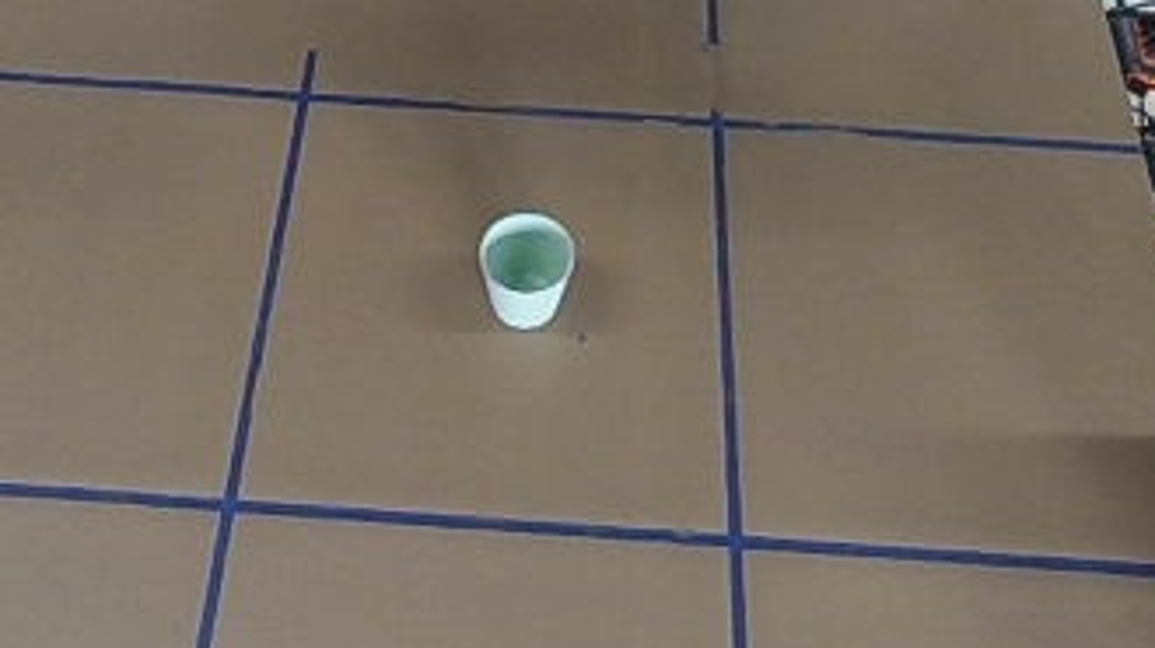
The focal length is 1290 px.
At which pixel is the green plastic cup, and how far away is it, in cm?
(526, 257), 111.8 cm
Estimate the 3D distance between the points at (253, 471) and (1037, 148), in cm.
77.7
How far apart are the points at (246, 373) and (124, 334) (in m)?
0.11
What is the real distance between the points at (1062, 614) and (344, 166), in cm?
69.8
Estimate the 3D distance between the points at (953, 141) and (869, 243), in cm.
14.9
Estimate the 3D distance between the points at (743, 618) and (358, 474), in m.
0.32
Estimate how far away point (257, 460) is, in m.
1.05
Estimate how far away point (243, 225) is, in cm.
116.8
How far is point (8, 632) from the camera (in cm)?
97.0
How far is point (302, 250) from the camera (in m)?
1.16
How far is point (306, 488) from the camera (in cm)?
103.1
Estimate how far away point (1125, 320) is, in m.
1.12
